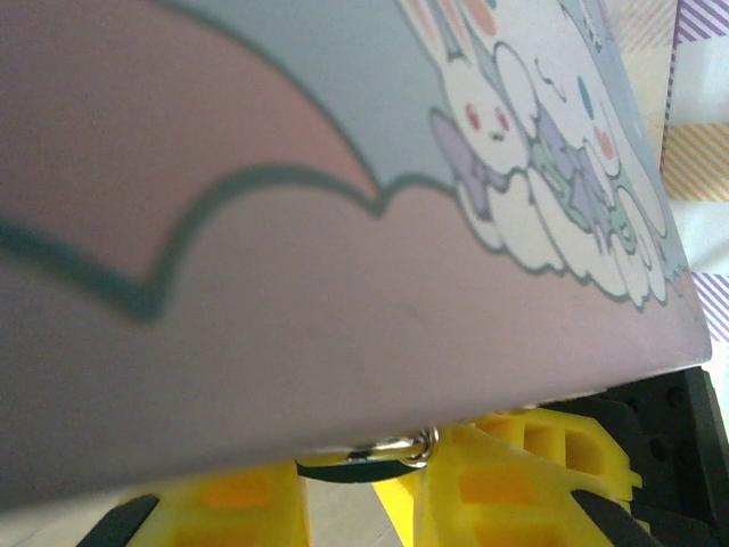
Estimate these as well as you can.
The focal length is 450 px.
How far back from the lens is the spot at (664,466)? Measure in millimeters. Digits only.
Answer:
120
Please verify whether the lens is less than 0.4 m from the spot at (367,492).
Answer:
Yes.
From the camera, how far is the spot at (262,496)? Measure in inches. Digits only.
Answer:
2.5
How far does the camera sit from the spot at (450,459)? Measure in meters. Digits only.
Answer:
0.072
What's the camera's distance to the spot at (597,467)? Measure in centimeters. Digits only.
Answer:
11.4
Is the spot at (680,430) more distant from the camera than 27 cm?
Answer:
No.
